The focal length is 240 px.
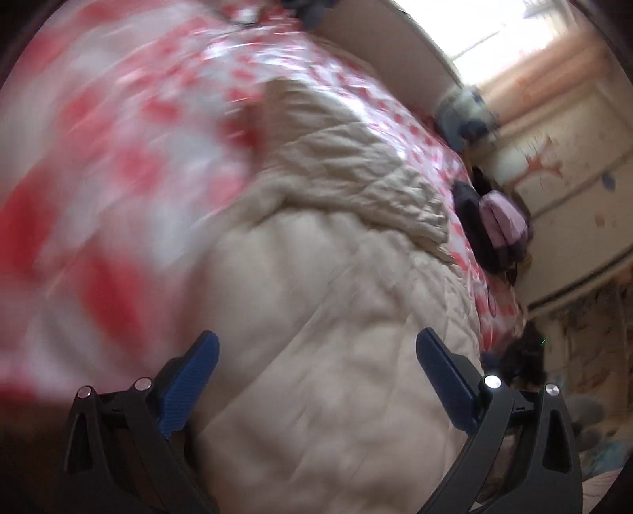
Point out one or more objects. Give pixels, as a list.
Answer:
- red-and-white checked plastic sheet (119, 138)
- big cream quilted coat (317, 277)

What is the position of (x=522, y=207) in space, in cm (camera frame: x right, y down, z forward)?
(140.8, -39.3, 120.4)

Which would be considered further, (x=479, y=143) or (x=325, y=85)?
(x=479, y=143)

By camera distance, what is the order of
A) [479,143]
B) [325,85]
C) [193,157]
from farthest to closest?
1. [479,143]
2. [325,85]
3. [193,157]

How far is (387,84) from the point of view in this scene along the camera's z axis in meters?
1.035

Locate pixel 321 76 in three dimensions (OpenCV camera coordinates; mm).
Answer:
(13, -576, 586)

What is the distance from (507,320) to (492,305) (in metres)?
0.149

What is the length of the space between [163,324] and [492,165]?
2.210 m

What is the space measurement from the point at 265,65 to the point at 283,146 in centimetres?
30.8

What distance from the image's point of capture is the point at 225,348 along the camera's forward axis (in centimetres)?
13.2

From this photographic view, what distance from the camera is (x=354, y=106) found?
64.3 centimetres

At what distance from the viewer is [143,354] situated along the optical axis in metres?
0.102

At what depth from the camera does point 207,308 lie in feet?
0.450

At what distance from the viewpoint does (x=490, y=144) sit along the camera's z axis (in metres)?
1.397

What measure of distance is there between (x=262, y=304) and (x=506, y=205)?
99.8cm

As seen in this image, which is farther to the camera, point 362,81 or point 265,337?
point 362,81

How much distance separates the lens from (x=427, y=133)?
1017mm

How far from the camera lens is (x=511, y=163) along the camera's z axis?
1.345 m
